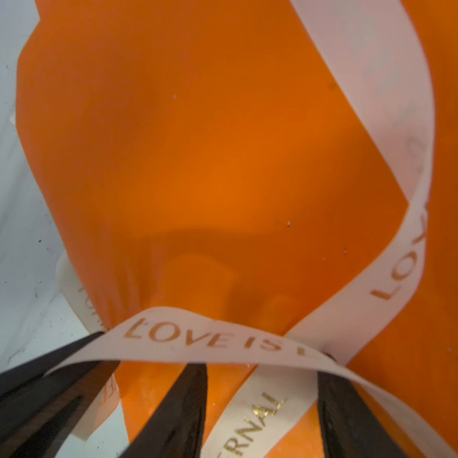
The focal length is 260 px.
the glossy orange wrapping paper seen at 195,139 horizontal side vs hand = left
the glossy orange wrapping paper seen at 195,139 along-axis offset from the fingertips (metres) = 0.05
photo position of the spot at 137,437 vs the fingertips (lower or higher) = lower
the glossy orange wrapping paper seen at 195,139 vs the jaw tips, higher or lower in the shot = higher
